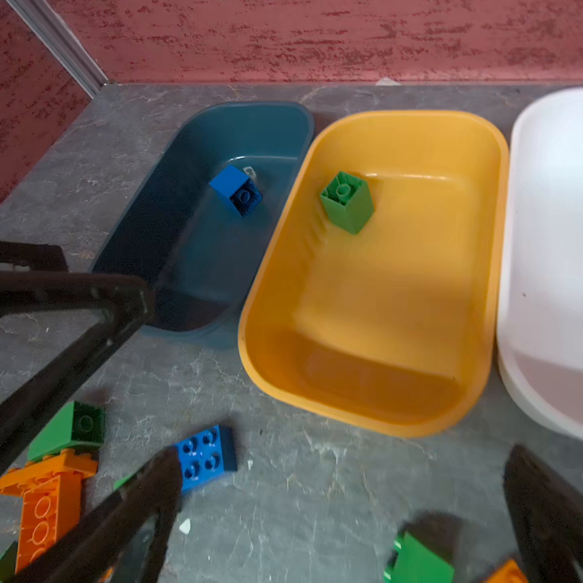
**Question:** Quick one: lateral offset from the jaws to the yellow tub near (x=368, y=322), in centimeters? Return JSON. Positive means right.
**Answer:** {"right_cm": 2.8}

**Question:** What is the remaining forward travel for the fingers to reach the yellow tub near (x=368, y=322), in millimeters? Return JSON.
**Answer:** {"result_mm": 172}

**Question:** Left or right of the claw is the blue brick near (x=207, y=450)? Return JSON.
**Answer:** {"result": "left"}

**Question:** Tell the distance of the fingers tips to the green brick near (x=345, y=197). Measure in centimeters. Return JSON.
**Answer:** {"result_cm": 23.5}

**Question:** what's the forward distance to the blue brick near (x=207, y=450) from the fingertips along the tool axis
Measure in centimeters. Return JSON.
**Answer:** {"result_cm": 10.6}

